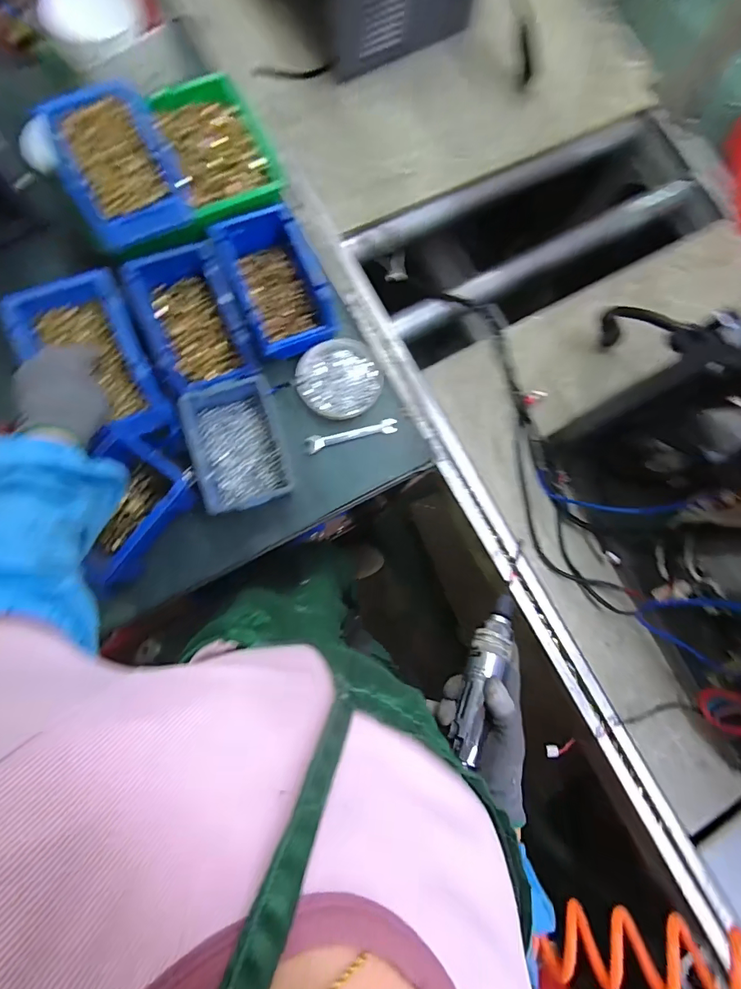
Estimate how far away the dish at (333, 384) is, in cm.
56.0
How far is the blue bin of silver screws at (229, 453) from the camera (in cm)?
51.7
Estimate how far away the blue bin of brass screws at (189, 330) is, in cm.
51.0
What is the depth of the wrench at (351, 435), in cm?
55.4
